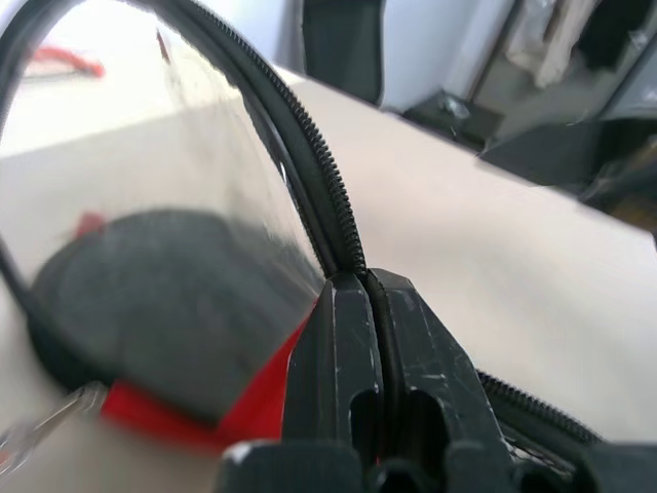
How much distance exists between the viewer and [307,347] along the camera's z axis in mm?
69

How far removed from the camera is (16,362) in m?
0.23

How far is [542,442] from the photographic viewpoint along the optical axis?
3.47 inches

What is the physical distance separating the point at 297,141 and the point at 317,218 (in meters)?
0.02

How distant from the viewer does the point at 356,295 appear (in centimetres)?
7.7

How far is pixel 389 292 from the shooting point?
0.08m

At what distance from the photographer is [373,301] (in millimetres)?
79

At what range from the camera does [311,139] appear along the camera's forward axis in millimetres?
91

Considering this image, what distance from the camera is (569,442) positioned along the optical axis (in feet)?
0.29

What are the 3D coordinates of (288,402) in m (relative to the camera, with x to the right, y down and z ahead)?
(-0.006, 0.024, 0.063)

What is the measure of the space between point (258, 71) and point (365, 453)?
0.08m

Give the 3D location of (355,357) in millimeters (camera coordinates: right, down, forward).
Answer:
(4, 17, 63)

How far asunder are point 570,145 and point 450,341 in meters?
0.15

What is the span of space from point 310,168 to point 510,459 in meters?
0.07

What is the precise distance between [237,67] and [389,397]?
7.6cm

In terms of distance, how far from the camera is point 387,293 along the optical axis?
0.08m

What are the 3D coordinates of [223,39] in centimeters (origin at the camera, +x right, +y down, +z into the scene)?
(-2.3, -4.7, 9.0)

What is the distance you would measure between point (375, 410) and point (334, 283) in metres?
0.03
